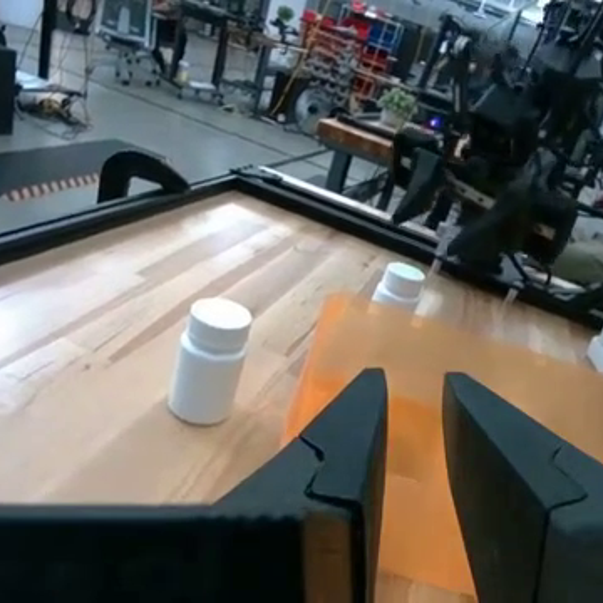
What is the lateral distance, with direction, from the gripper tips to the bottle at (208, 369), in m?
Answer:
Just about 0.105 metres to the left.
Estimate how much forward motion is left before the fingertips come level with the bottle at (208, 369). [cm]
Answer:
18.6 centimetres or so.
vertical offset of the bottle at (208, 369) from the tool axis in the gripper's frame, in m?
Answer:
It's 0.086 metres down in the gripper's frame.
